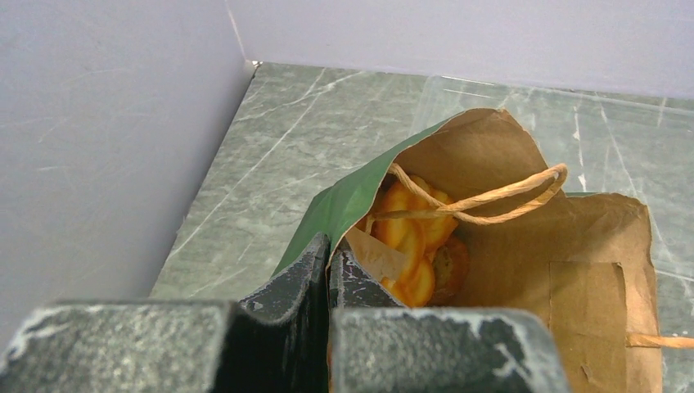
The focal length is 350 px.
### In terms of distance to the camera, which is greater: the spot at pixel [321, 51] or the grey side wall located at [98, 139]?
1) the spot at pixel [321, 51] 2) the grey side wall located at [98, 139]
1

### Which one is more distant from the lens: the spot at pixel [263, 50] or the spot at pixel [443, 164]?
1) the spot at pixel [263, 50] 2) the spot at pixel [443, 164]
1

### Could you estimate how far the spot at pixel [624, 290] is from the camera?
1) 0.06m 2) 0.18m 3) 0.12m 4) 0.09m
2

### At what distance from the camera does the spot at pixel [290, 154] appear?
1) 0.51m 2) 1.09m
1

